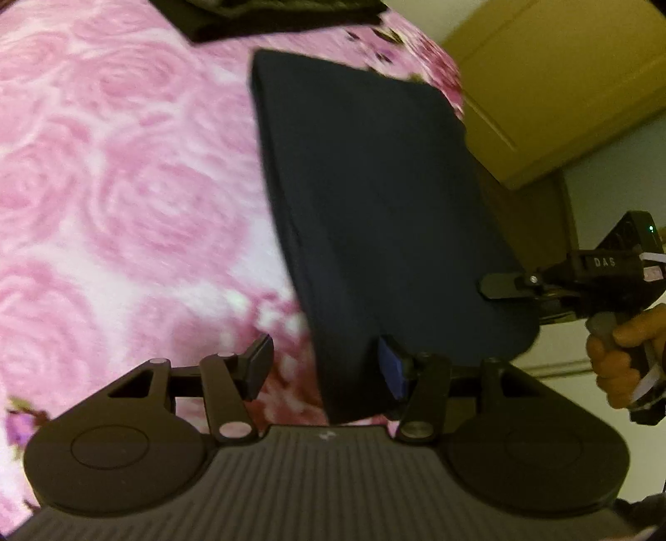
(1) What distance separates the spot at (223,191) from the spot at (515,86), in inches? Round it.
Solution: I get 56 inches.
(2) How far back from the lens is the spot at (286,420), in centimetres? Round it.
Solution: Looks like 19 centimetres.
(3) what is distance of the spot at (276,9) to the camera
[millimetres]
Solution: Around 261 millimetres.
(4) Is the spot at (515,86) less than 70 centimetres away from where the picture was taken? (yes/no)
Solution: No
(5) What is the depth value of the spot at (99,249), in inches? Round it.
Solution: 6 inches.
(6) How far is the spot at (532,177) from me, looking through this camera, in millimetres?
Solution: The camera is 1395 millimetres from the spot at (532,177).
